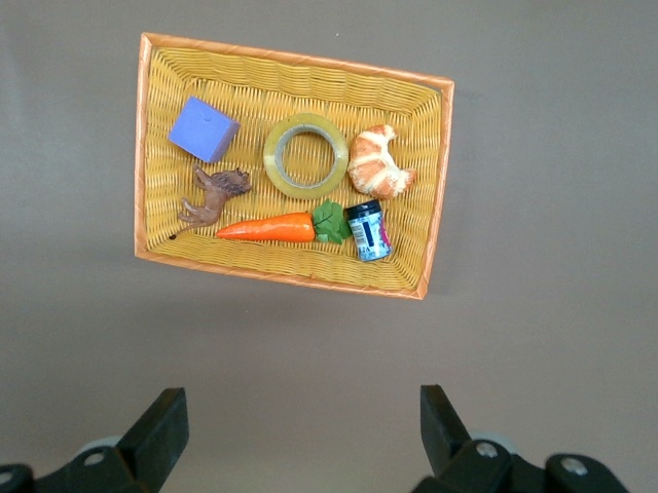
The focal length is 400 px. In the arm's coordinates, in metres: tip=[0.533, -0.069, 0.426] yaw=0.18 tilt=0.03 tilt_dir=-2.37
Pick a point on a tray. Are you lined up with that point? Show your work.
Tray: at (299, 57)
Where the gripper would land: (329, 250)
Error right in the image ≈ -0.030 m
Error up in the image ≈ 0.249 m
Image right, in the arm's axes = (cos(yaw), sin(yaw)) = (cos(0.18), sin(0.18)) = (0.984, 0.179)
Image up, in the arm's axes = (-sin(yaw), cos(yaw)) = (-0.179, 0.984)
Move = error right × image right + error up × image up = -0.030 × (0.984, 0.179) + 0.249 × (-0.179, 0.984) = (-0.074, 0.240) m
Target = tip + move = (0.533, -0.069) + (-0.074, 0.240) = (0.459, 0.171) m
Distance to move = √((-0.074)² + 0.240²) = 0.251 m
Lined up (within 0.02 m)? 0.251 ≥ 0.02, so no
